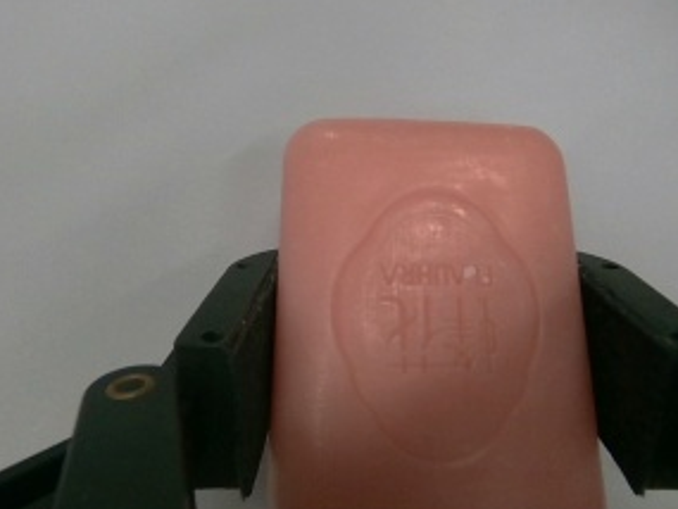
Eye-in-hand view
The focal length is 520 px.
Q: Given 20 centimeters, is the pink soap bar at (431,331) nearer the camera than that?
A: yep
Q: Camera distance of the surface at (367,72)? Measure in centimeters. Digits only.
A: 12.7
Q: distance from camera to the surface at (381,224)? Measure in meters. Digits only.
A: 0.074
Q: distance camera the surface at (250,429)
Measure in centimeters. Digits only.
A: 7.1
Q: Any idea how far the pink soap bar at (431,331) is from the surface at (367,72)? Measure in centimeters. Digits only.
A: 7.9
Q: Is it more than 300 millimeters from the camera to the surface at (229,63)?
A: nope
